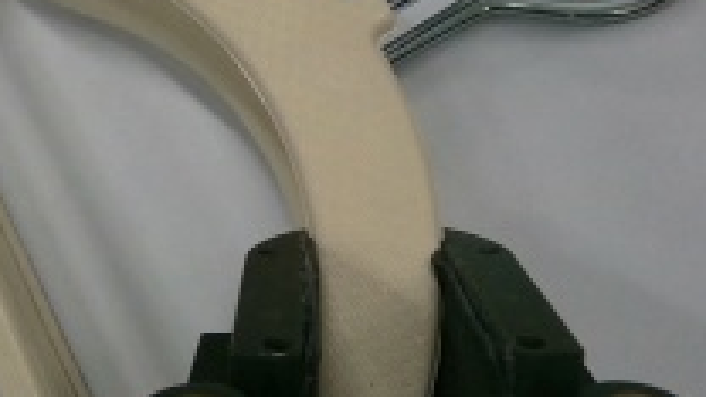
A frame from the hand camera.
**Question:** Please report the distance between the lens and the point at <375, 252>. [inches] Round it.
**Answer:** 4 inches

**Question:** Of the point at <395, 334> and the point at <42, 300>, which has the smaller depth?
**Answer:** the point at <395, 334>

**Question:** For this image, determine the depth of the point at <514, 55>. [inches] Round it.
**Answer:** 5 inches

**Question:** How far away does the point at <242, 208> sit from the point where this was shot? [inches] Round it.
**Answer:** 5 inches

